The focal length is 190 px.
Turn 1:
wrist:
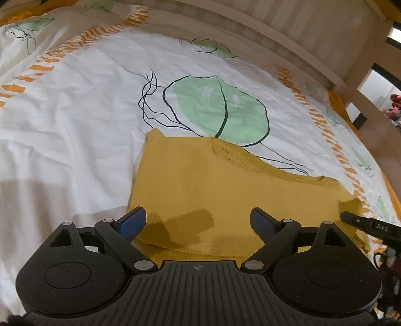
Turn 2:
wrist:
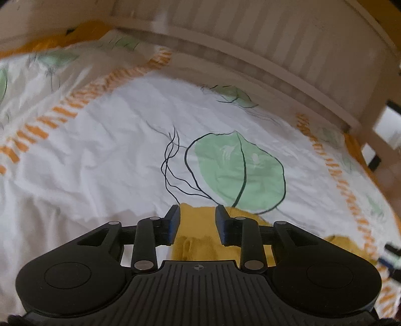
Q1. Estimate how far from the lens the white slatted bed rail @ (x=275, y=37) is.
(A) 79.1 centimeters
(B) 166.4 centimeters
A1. A

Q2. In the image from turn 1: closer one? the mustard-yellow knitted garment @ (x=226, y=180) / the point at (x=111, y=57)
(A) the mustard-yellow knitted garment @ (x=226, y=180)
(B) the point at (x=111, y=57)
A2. A

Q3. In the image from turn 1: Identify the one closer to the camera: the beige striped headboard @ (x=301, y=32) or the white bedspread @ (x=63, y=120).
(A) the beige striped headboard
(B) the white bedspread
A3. B

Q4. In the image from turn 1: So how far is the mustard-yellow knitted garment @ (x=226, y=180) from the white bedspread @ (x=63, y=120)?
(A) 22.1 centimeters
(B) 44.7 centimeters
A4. A

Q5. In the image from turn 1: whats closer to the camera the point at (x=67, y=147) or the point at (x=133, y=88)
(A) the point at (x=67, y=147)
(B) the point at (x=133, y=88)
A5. A

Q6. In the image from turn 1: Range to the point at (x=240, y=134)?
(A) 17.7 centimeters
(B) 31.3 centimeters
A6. B

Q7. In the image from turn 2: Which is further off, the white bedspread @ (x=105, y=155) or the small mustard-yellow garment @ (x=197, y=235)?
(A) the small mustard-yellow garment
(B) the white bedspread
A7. B

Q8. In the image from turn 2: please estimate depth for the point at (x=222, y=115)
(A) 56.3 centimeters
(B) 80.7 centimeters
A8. A

